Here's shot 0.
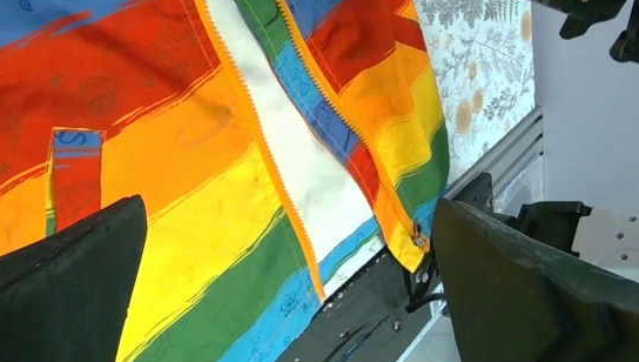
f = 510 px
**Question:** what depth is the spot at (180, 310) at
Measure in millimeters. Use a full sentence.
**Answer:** The spot at (180, 310) appears at a camera distance of 304 mm.

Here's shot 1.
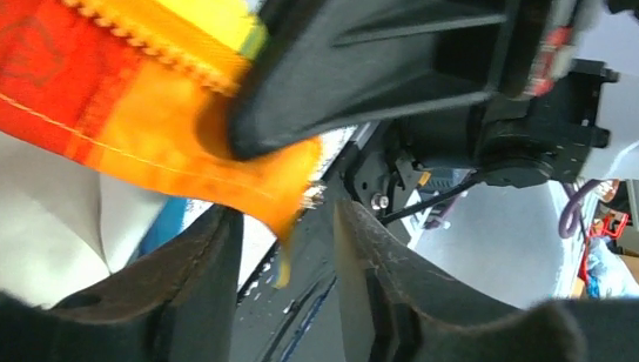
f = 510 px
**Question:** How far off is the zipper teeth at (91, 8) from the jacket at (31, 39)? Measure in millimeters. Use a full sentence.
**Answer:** The jacket at (31, 39) and the zipper teeth at (91, 8) are 13 mm apart.

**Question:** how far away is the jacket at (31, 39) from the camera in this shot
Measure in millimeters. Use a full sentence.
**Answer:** The distance from the camera to the jacket at (31, 39) is 90 mm.

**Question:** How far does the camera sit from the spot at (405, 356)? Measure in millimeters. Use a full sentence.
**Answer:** Relative to the camera, the spot at (405, 356) sits at a depth of 66 mm.

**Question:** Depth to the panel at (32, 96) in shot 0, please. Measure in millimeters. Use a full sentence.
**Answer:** The panel at (32, 96) in shot 0 appears at a camera distance of 221 mm.

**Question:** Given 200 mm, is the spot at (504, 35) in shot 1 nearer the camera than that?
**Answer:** Yep.

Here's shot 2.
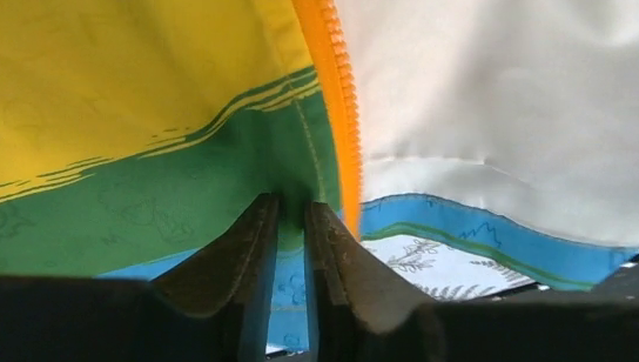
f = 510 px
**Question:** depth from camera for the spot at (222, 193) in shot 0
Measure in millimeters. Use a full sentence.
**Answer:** The distance between the lens and the spot at (222, 193) in shot 0 is 317 mm.

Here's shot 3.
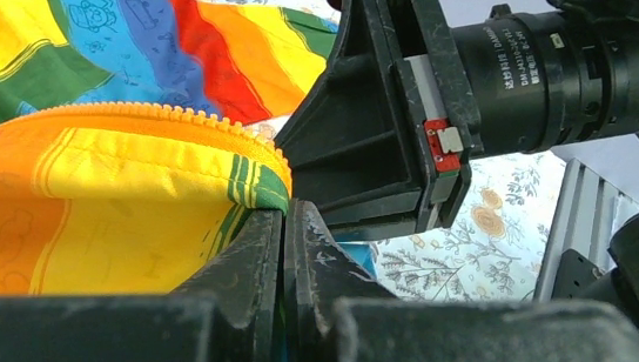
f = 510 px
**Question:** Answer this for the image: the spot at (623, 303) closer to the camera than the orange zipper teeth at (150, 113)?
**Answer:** Nope.

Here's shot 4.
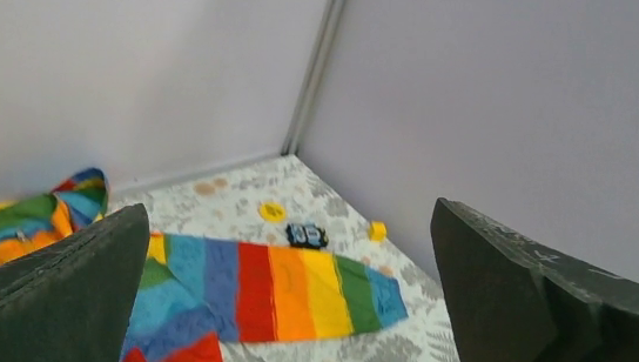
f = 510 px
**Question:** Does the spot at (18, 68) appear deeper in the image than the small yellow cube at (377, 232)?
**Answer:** Nope.

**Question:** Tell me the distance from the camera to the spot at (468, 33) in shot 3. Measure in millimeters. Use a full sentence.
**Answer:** The depth of the spot at (468, 33) in shot 3 is 199 mm.

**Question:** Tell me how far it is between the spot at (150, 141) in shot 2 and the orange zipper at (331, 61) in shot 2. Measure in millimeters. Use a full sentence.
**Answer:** The spot at (150, 141) in shot 2 and the orange zipper at (331, 61) in shot 2 sit about 60 mm from each other.

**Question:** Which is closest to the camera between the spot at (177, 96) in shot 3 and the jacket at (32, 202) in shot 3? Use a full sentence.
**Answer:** Of the spot at (177, 96) in shot 3 and the jacket at (32, 202) in shot 3, the one in front from the camera's view is the jacket at (32, 202) in shot 3.

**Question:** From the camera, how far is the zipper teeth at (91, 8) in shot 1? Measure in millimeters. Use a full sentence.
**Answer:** The zipper teeth at (91, 8) in shot 1 appears at a camera distance of 91 mm.

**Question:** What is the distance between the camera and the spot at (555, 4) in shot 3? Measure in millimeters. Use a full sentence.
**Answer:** The spot at (555, 4) in shot 3 has a depth from the camera of 205 mm.

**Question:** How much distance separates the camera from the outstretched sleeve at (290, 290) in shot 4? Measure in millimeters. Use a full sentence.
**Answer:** In camera coordinates, the outstretched sleeve at (290, 290) in shot 4 has a depth of 798 mm.

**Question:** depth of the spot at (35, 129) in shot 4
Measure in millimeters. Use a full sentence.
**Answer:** Seen from the camera, the spot at (35, 129) in shot 4 lies at a depth of 700 mm.

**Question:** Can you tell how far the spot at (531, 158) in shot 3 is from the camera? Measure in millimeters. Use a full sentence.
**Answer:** The camera's distance to the spot at (531, 158) in shot 3 comes out to 654 mm.

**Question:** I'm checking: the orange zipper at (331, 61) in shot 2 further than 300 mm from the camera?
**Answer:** Nope.

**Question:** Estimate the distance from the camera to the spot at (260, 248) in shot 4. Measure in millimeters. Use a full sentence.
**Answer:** The spot at (260, 248) in shot 4 has a depth from the camera of 848 mm.

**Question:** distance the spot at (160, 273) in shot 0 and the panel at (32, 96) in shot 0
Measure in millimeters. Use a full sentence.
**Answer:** The distance from the spot at (160, 273) in shot 0 to the panel at (32, 96) in shot 0 is 120 mm.

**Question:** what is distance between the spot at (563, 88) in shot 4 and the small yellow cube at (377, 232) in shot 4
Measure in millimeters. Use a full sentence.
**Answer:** Going straight from the spot at (563, 88) in shot 4 to the small yellow cube at (377, 232) in shot 4 covers 409 mm.

